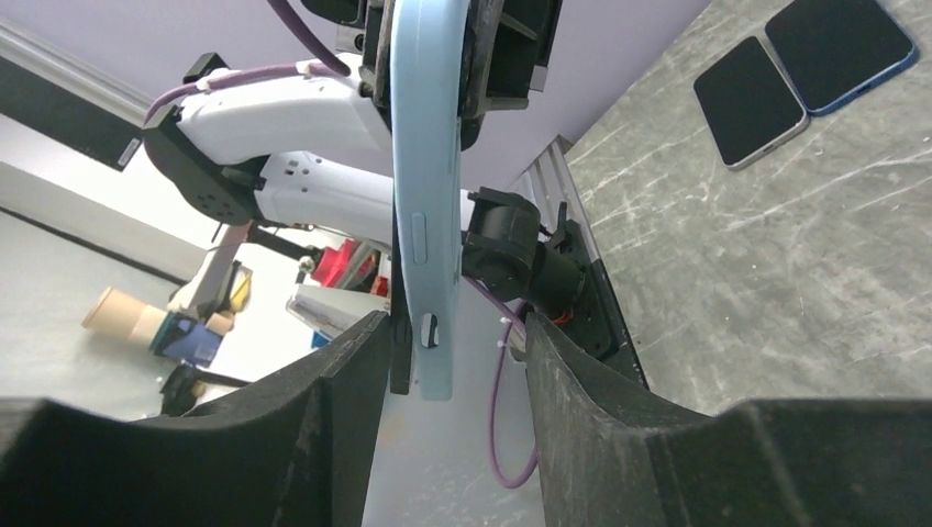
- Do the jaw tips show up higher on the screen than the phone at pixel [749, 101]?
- No
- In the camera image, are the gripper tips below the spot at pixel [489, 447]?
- No
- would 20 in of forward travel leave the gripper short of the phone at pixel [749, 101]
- No
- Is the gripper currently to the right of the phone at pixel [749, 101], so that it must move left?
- No
